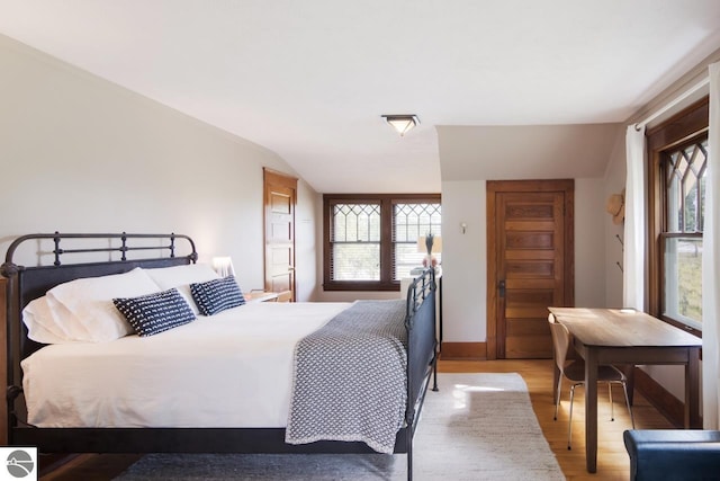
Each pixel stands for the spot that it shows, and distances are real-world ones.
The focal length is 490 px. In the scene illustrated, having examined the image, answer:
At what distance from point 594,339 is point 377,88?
83.8 inches

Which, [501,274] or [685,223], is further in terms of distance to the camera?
[501,274]

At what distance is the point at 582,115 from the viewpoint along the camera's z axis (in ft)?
13.9

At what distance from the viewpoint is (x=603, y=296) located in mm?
5191

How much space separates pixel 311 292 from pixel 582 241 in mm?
3828

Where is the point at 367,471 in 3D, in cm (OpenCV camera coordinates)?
(4, 132, 281)

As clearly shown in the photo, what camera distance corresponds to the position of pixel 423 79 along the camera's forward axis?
3.23m

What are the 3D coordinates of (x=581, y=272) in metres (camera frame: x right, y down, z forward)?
(2.35, 0.33, 5.21)

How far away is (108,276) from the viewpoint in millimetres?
3064

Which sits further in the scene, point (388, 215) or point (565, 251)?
point (388, 215)

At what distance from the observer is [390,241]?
759cm

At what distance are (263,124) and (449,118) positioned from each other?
1.69m

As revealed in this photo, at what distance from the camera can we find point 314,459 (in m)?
2.97

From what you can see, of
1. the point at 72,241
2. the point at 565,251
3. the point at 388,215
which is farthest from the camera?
the point at 388,215

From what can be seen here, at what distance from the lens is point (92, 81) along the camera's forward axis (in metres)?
3.17

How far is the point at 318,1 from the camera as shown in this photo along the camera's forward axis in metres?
2.18

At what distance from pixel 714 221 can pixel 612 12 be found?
117cm

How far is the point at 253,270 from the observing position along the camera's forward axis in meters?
5.35

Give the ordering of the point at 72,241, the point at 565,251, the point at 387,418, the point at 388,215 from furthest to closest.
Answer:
the point at 388,215 → the point at 565,251 → the point at 72,241 → the point at 387,418

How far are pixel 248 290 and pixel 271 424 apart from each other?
114 inches

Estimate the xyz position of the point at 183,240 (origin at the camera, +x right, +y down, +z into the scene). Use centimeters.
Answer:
(-149, 0, 416)

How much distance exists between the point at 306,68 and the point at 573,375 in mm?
2601

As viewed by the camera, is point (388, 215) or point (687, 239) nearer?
point (687, 239)
